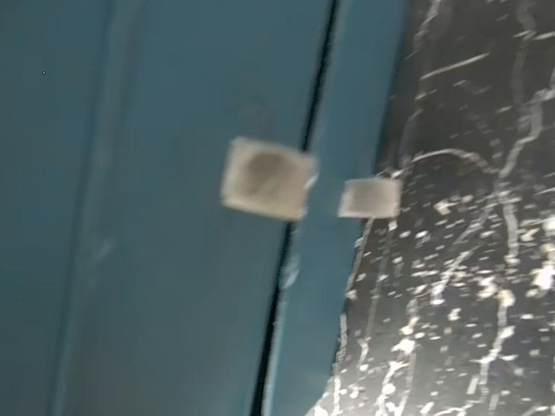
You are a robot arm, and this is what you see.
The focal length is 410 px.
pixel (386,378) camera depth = 19.3 centimeters.
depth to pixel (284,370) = 14.8 centimeters.
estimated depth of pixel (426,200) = 19.1 centimeters.
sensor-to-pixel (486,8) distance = 18.6 centimeters.
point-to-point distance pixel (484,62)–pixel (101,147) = 17.5 centimeters.
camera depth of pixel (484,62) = 18.5 centimeters.
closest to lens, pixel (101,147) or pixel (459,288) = Pixel (101,147).
